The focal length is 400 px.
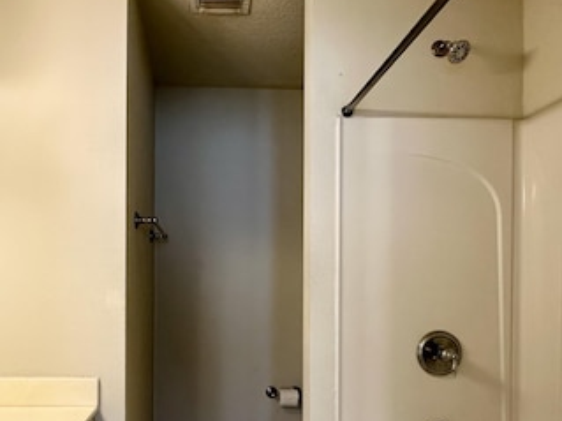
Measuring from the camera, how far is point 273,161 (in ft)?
8.73

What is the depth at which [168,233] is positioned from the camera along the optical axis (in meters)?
2.45

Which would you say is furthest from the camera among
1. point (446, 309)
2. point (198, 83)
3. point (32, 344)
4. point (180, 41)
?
point (198, 83)

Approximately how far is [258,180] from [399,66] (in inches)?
45.2

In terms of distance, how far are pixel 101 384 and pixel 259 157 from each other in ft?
5.65

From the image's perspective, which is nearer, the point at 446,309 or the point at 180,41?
the point at 446,309

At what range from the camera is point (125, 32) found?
1.56m

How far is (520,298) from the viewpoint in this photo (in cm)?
169

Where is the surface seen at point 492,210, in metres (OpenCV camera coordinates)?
(0.81, 0.03, 1.74)

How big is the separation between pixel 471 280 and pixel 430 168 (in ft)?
1.54

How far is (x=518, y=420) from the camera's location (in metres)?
1.58

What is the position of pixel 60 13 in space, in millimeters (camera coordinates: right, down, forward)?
(-830, -705, 1542)

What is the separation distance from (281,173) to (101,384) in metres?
1.72

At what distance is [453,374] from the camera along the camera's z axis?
1.57m

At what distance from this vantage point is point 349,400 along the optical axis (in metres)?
1.47

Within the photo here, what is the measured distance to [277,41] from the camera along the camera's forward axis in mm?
2227

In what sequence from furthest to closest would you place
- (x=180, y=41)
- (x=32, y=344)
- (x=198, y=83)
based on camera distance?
(x=198, y=83), (x=180, y=41), (x=32, y=344)

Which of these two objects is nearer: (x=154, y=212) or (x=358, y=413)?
(x=358, y=413)

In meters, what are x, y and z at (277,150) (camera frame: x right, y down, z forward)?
(-0.06, -0.34, 2.68)

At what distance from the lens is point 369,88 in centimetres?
156

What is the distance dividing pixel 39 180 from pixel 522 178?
185 centimetres

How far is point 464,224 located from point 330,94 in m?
0.73

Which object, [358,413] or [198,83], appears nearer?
[358,413]
